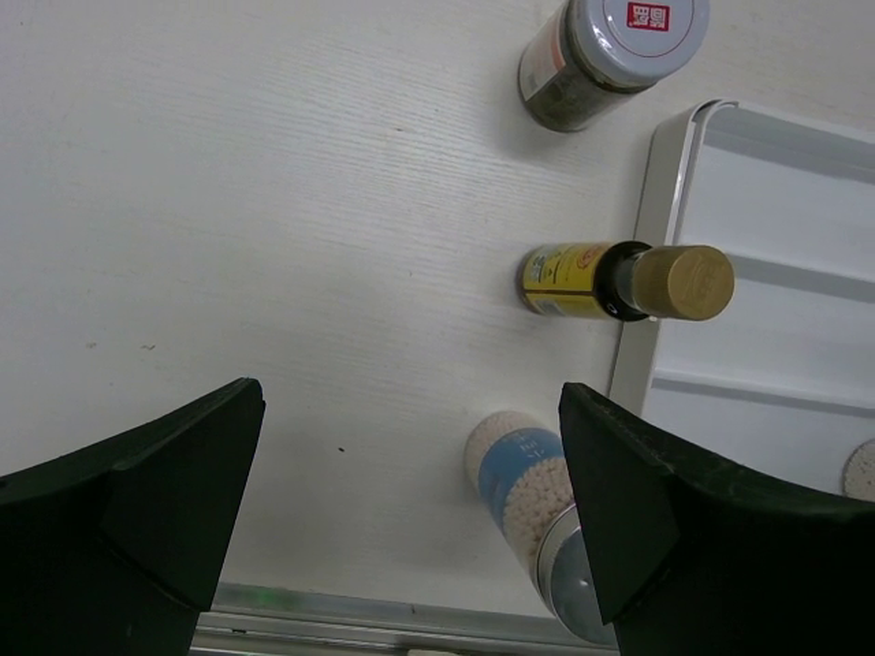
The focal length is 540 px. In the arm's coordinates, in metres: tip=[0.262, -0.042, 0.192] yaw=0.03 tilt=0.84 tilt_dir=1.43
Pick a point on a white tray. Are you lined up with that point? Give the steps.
White tray: pixel (767, 383)
Where the gripper would land if lowered vertically: (365, 342)
Offset right in the picture ≈ 0.275 m
Offset up in the picture ≈ -0.032 m
Picture right, in the arm's axes = (cos(yaw), sin(yaw)) = (cos(0.03), sin(0.03)) = (1.000, 0.030)
Picture up, in the arm's axes = (-sin(yaw), cos(yaw)) = (-0.030, 1.000)
Move = offset right · picture right + offset up · picture up = 0.275 · (1.000, 0.030) + (-0.032) · (-0.030, 1.000) = (0.276, -0.024) m
Goal = tip + move = (0.262, -0.042) + (0.276, -0.024) = (0.538, -0.066) m
Distance to move = √(0.276² + (-0.024)²) = 0.277 m
Lined up (within 0.02 m)? 0.277 ≥ 0.02, so no
